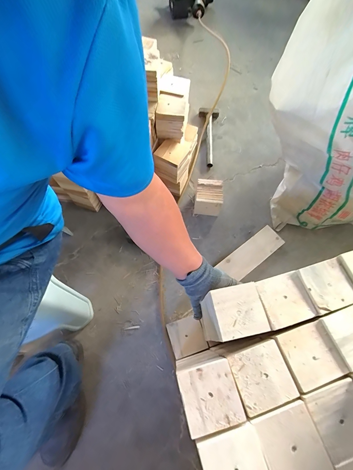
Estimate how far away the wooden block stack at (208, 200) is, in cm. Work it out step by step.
Endpoints: (208, 179), (208, 215)
Real size ≈ 13.5 cm
Apparent size = 215 - 179 = 36 px
Focal length ≈ 230 px
Depth = focal length × real size / apparent size = 230 × 13.5 / 36 = 86.2 cm
